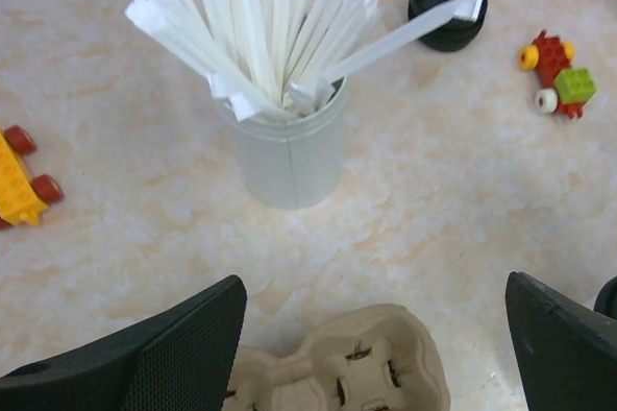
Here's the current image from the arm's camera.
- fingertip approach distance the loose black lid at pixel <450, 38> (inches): 17
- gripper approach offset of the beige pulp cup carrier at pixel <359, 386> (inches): 2
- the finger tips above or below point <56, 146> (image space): below
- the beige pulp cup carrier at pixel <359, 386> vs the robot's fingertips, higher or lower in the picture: lower
